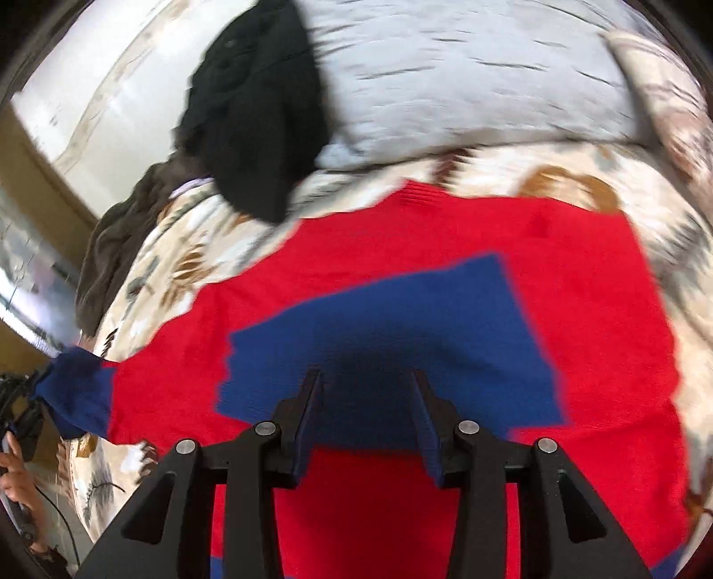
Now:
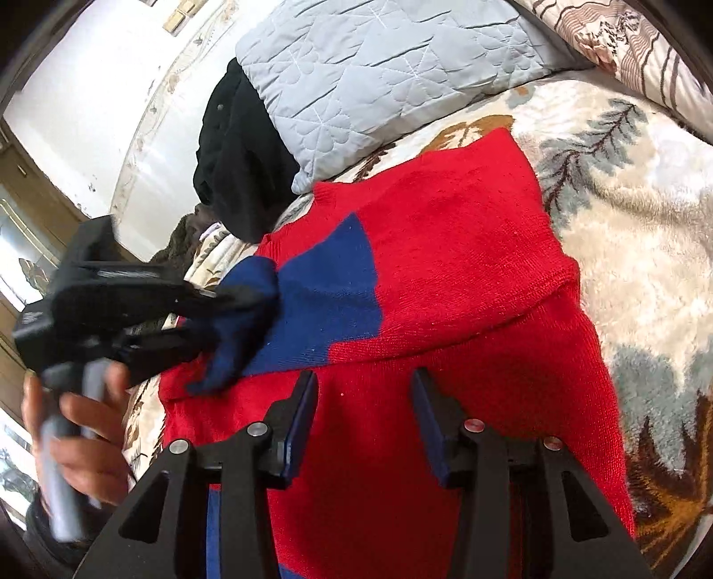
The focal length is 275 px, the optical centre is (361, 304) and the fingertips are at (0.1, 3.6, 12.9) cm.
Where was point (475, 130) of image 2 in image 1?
[579, 186]
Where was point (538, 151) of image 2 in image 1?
[646, 249]
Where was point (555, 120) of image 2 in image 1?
[646, 211]
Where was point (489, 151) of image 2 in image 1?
[619, 236]
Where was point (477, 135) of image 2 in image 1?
[584, 195]
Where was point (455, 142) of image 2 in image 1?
[559, 190]
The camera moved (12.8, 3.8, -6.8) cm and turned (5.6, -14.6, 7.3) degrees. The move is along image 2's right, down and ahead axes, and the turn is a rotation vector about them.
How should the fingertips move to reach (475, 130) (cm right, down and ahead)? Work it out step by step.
In image 1: (579, 186)
Lens distortion: too large to triangulate
Estimated depth: about 20.3 cm
Right of the camera: about 10.6 cm
Down from the camera: about -16.3 cm
From the fingertips = (right, down, depth) - fingertips = (10.6, -16.3, 20.3) - (0.1, 3.6, 12.9) = (10.5, -19.9, 7.4) cm
Would closing now pinch that exact spot? no
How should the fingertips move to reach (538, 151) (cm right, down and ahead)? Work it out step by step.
In image 1: (646, 249)
Lens distortion: too large to triangulate
Estimated depth: about 14.0 cm
Right of the camera: about 12.4 cm
Down from the camera: about -10.7 cm
From the fingertips = (right, down, depth) - fingertips = (12.4, -10.7, 14.0) - (0.1, 3.6, 12.9) = (12.3, -14.3, 1.1) cm
Would closing now pinch that exact spot? no
